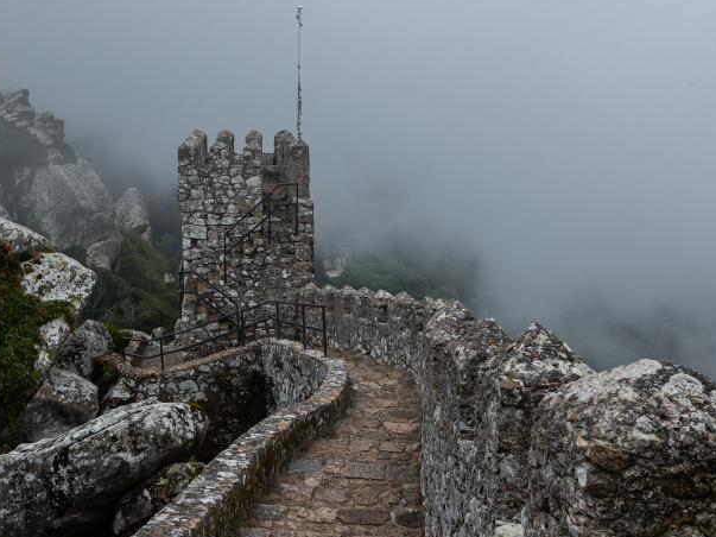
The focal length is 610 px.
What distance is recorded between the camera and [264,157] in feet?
44.3

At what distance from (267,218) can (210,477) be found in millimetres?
9254

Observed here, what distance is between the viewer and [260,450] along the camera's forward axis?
5.06 m

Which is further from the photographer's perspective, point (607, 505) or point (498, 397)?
point (498, 397)

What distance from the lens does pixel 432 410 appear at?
4762mm

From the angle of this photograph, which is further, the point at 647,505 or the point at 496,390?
the point at 496,390

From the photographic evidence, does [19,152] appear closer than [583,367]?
No

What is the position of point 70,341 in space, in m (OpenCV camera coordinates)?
(-5.38, 1.37, 10.91)

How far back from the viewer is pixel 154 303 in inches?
1237

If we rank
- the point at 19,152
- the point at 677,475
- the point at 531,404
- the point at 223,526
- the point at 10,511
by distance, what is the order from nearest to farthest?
1. the point at 677,475
2. the point at 531,404
3. the point at 223,526
4. the point at 10,511
5. the point at 19,152

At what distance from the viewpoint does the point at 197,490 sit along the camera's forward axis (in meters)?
4.27

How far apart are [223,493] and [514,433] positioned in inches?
102

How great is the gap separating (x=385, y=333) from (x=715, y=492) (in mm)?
8534

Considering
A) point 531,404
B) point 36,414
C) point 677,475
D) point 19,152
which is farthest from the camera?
point 19,152

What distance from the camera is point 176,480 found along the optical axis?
6.13 m

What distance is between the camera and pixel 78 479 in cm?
593

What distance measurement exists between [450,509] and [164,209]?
6318 cm

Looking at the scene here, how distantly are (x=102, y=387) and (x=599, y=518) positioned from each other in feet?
35.8

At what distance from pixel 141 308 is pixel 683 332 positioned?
39.2m

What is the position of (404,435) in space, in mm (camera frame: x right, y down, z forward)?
(444, 1720, 6588)

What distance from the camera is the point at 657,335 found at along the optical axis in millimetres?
47253

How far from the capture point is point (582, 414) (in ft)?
5.67

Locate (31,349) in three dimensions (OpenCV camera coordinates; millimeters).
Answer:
(-5366, 1344, 9515)
